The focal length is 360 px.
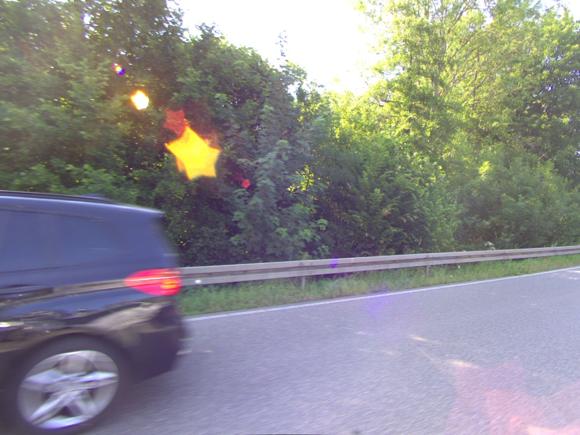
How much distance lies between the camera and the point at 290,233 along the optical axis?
884cm

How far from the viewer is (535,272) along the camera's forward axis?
1060 cm

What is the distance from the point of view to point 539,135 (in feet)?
107

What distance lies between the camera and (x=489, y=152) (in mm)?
21367

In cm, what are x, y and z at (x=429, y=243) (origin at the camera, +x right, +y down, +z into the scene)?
(431, 79, 1103)

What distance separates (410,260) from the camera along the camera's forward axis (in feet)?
29.6

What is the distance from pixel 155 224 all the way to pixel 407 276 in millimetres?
7156

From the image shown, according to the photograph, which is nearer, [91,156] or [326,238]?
[91,156]

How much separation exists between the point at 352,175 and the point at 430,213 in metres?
2.65

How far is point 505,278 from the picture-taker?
9304 millimetres

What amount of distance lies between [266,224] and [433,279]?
4.29 meters

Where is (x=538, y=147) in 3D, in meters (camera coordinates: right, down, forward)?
(21.06, -5.67, 30.29)

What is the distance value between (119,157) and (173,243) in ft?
23.2

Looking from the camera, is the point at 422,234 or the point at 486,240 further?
the point at 486,240

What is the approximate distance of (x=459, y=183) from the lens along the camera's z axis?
1603 cm

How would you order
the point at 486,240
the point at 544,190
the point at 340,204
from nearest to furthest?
1. the point at 340,204
2. the point at 486,240
3. the point at 544,190

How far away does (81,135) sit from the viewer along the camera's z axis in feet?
24.4

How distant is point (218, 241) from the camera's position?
3.08m

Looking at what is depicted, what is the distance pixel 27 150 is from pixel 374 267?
807cm

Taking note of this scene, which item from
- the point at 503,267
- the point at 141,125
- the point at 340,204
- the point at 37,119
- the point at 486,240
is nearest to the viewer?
the point at 37,119

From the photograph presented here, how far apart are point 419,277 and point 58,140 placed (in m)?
8.45

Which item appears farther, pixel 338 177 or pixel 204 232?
pixel 338 177

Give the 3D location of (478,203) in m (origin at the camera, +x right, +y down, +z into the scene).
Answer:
(8.69, -0.61, 16.46)
